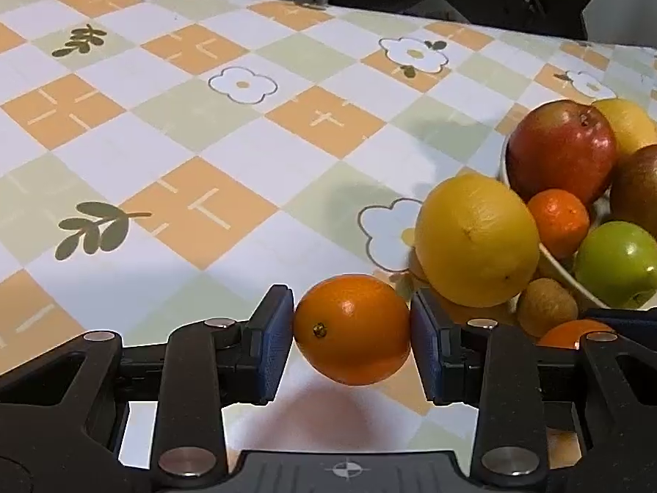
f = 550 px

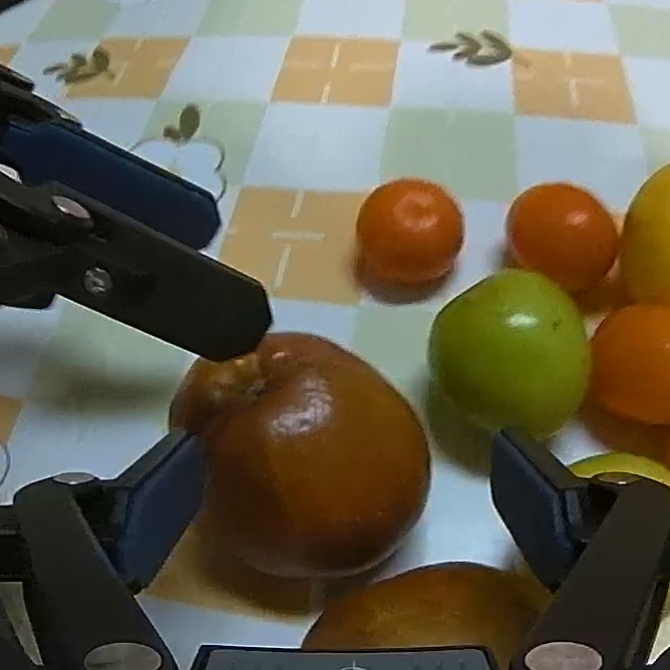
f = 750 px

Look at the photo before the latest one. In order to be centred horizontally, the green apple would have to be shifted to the left.
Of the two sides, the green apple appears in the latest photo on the right.
